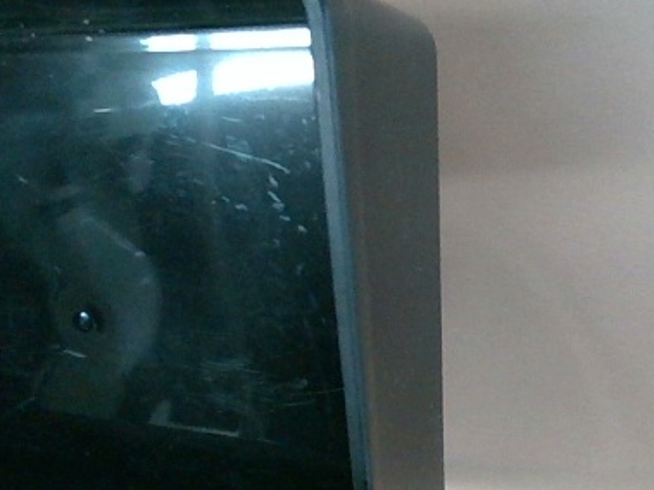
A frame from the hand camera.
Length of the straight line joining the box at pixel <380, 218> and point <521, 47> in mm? 182
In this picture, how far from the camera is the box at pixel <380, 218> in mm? 134
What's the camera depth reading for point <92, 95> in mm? 239
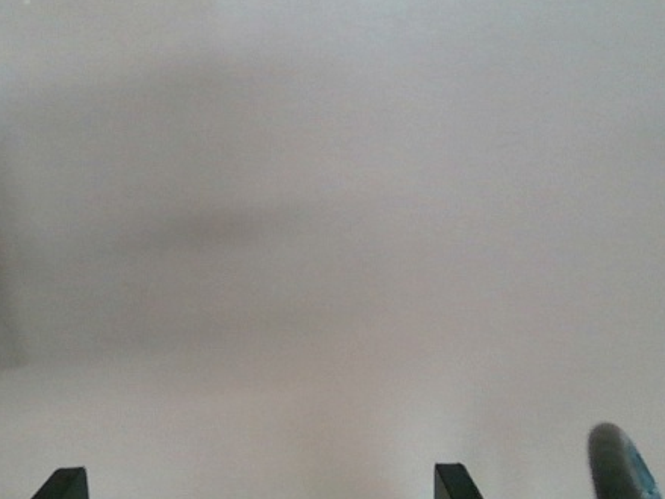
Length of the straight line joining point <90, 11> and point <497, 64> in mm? 352
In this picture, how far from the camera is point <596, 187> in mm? 570
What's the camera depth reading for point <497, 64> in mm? 522
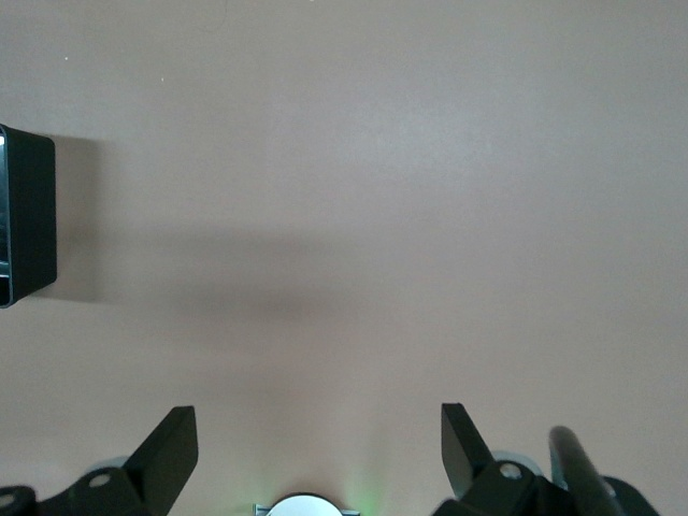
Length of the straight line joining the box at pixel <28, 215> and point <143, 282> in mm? 175
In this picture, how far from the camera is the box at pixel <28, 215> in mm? 561
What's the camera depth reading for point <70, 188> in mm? 627
